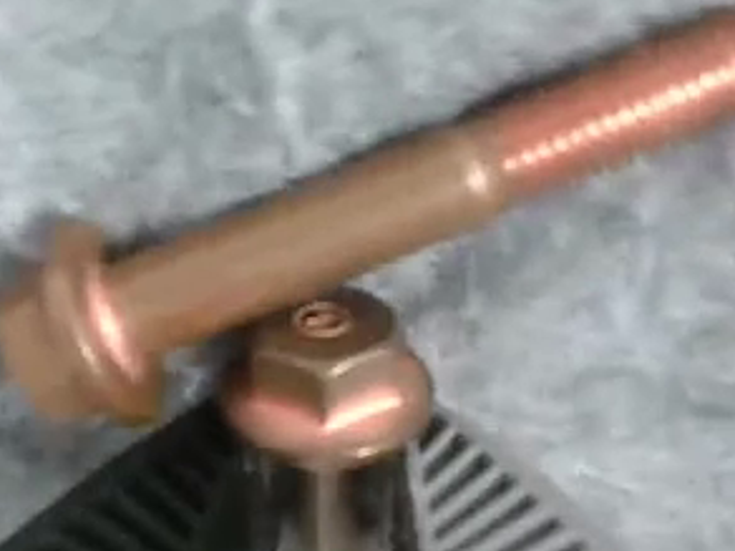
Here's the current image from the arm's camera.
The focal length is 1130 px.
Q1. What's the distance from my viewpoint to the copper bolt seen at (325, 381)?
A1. 9.7 cm.

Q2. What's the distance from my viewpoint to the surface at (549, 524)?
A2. 9.8 cm.

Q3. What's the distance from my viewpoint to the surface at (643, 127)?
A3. 9.7 cm.

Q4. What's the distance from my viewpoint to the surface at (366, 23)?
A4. 9.7 cm.

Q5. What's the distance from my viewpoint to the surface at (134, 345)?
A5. 10.3 cm.

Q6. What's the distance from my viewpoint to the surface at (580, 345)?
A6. 11.3 cm.

